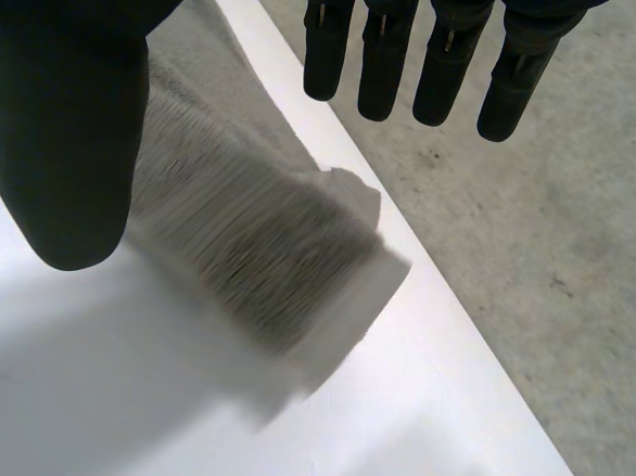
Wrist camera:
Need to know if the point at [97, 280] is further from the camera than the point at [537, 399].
nope
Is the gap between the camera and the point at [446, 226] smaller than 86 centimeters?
yep
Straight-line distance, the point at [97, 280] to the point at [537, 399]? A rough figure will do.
around 51 centimeters
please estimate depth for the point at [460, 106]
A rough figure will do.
around 52 centimeters
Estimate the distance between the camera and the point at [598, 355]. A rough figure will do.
around 48 centimeters
